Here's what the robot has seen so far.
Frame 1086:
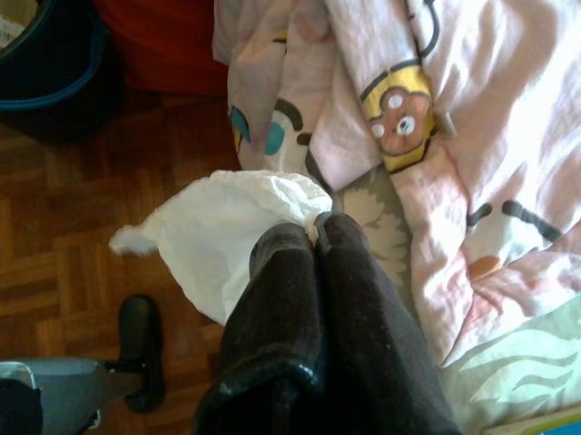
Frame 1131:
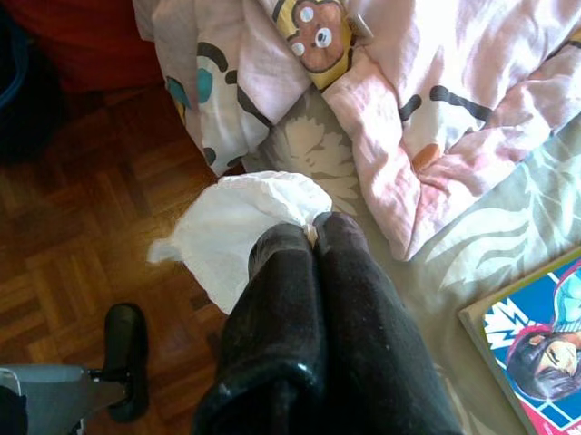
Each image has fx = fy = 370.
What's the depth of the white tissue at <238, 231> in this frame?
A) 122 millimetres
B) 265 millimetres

A)

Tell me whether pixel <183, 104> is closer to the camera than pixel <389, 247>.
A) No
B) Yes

A)

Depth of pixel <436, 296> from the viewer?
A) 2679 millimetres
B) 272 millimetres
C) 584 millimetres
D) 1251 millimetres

B)

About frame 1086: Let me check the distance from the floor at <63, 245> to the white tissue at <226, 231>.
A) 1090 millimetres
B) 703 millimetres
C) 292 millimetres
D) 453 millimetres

B)

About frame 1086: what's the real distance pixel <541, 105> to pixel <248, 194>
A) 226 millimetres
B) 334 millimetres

A)

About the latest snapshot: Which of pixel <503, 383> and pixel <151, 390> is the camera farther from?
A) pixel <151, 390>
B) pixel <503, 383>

A)

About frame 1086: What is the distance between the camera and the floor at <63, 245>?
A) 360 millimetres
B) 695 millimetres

B)

